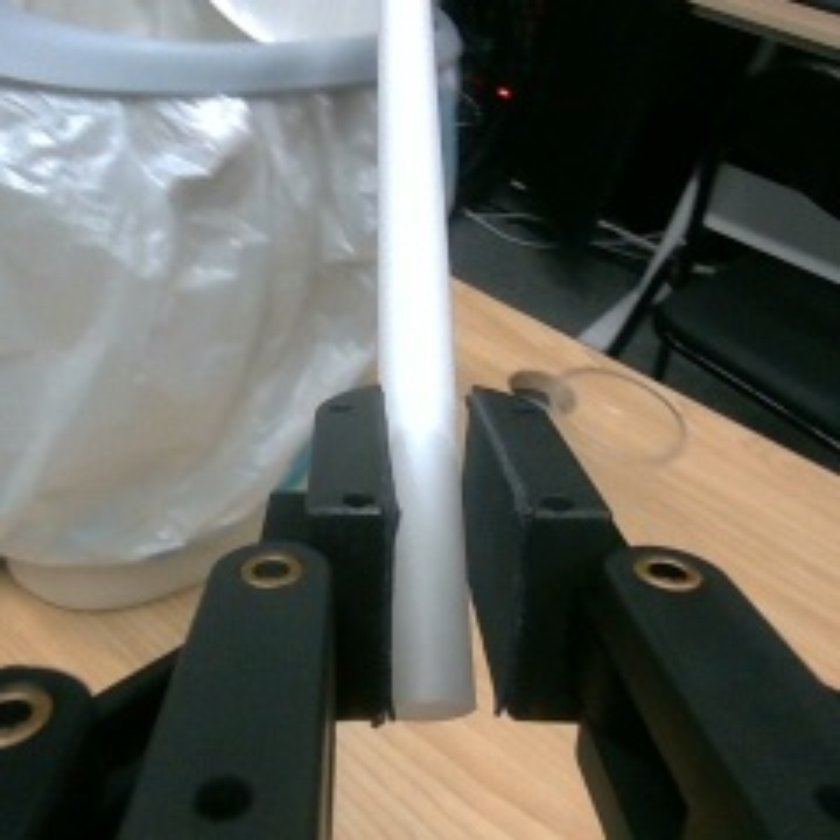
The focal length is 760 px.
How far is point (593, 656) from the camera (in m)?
0.074
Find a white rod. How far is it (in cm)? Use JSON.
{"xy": [428, 600], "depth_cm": 9.2}
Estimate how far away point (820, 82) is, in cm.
78.1
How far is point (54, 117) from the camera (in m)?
0.182
